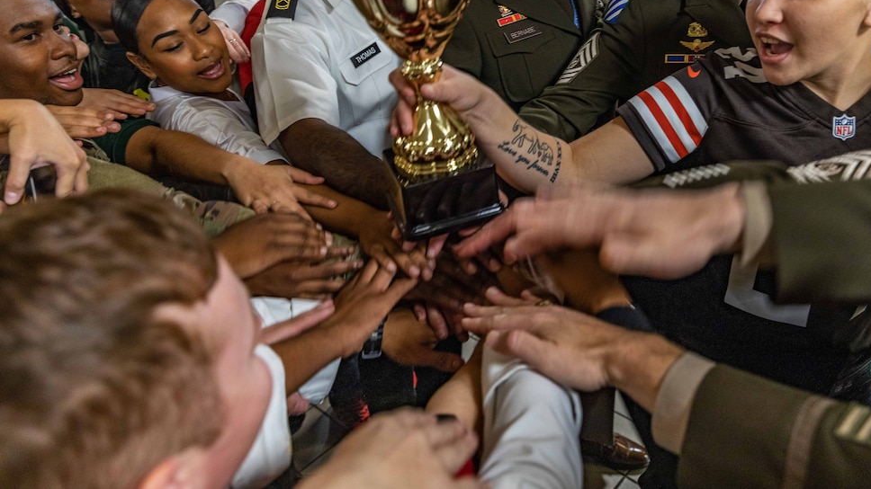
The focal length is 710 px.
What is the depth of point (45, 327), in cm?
48.0
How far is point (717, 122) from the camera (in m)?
0.977
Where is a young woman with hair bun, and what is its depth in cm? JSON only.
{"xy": [752, 120], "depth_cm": 95.1}
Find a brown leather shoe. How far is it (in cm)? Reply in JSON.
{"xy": [616, 454], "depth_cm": 123.1}
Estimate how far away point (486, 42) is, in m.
1.383
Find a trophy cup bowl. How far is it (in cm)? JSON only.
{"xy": [415, 20], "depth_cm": 83.0}
